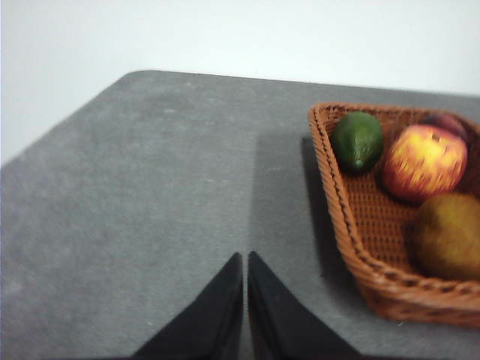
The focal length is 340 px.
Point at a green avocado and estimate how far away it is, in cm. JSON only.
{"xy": [358, 140], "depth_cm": 35.7}
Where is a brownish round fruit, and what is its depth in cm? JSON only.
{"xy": [448, 236], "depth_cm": 24.3}
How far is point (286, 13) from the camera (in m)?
0.641
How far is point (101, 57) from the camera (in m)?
0.693
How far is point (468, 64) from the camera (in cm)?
68.5
